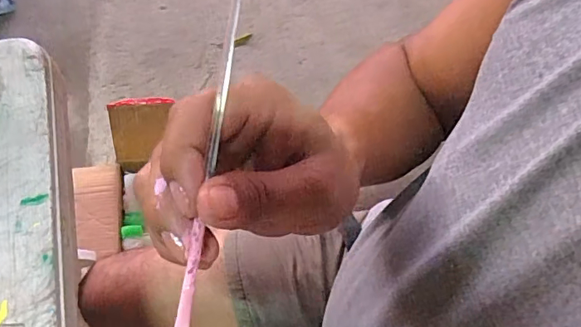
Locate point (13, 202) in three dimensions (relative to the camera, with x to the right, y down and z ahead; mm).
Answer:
(-194, 28, 309)

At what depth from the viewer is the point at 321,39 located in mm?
1549

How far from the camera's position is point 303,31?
1.564 metres

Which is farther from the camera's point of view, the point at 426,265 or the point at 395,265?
the point at 395,265

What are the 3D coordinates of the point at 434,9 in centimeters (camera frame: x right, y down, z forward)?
(46.2, -51.1, 171.4)

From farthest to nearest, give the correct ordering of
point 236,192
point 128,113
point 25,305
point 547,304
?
point 128,113 → point 25,305 → point 547,304 → point 236,192

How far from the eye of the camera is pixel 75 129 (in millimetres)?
1265

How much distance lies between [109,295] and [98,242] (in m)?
0.313

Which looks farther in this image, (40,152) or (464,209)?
(40,152)

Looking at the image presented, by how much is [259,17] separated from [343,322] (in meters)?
1.333

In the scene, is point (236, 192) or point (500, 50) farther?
point (500, 50)

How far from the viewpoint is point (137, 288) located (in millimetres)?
547

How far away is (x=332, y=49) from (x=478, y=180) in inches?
51.35

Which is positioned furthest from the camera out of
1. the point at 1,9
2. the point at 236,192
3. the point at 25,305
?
the point at 1,9

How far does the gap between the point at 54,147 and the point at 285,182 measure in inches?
8.57

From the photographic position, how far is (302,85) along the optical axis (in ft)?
4.719

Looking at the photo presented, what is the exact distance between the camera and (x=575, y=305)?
0.231m

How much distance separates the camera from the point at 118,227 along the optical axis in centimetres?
85.4

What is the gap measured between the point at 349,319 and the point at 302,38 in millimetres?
1270

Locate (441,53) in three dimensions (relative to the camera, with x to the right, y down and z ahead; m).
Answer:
(0.108, -0.082, 0.383)

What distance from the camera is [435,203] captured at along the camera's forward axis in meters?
0.308

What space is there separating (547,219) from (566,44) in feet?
0.268

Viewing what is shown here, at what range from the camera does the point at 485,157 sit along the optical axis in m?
0.277
